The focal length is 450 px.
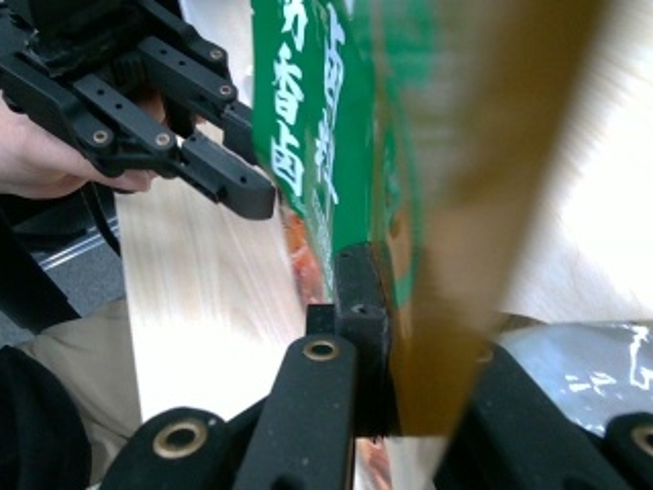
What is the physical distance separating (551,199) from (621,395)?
0.13m

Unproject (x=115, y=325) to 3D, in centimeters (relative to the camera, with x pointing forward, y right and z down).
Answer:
(38.5, -18.4, 7.0)

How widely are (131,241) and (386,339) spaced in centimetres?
29.6

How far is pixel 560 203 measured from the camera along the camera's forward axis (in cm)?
25.4

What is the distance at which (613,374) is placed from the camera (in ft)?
0.52

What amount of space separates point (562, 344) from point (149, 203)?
0.988 ft

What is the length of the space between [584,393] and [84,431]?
34.8 centimetres

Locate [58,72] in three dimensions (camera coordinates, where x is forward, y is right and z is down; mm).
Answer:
(177, -108, -69)

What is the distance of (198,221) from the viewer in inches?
12.78

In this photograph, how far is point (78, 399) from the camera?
362 mm

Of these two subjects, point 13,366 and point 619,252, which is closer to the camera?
point 619,252

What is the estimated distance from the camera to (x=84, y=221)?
133.6 centimetres

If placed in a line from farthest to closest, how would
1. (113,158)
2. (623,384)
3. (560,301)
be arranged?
(560,301) → (113,158) → (623,384)

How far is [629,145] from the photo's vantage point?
264mm

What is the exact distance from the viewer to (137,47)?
203 millimetres

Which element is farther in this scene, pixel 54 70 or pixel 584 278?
pixel 584 278

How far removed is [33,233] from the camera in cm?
125.4

